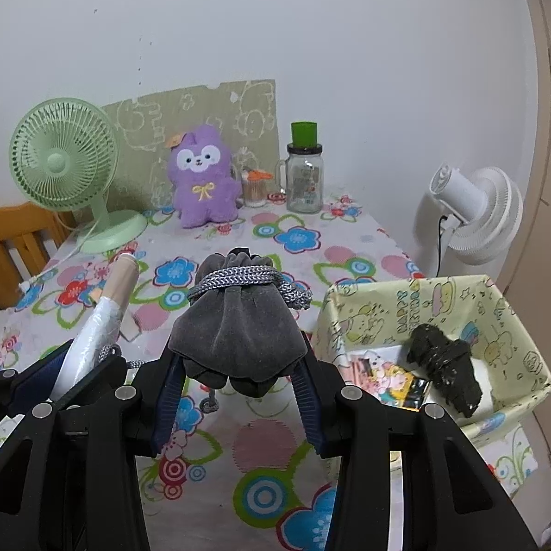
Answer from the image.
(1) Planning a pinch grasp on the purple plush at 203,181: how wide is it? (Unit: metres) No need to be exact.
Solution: 0.13 metres
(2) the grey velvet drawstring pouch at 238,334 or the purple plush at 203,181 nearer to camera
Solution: The grey velvet drawstring pouch
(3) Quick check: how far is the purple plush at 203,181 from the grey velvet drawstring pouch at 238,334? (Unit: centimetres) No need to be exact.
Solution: 49 centimetres
